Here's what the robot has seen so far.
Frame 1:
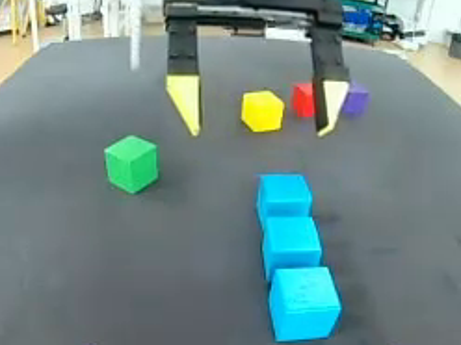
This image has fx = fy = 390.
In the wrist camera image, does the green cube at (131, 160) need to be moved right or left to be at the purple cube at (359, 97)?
right

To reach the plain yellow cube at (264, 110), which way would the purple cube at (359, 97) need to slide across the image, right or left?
left

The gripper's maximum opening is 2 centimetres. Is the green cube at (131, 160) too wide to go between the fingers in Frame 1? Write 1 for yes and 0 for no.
1

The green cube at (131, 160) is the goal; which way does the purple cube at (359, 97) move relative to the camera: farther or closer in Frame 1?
closer

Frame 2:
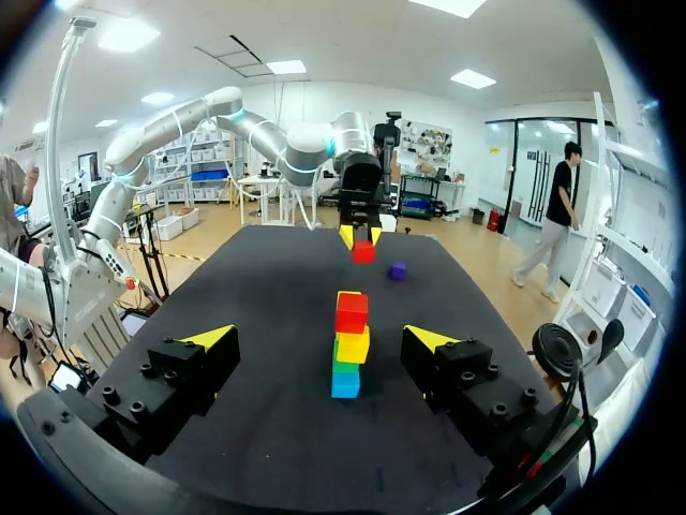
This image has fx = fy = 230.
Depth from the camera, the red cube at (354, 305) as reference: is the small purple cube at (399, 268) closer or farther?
farther

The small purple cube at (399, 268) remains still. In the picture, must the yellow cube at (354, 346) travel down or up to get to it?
up

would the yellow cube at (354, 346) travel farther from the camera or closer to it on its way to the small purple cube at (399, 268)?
farther

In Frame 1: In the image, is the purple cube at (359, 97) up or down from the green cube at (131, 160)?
up

